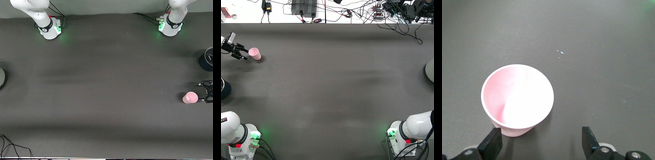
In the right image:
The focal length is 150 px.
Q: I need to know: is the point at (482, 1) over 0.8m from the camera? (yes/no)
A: no
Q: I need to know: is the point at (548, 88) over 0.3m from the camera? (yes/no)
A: no
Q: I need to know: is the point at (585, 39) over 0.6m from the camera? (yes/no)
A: no
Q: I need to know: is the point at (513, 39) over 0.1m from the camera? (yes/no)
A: yes
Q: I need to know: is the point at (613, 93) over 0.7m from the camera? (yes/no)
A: no
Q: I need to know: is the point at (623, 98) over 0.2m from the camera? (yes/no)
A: yes
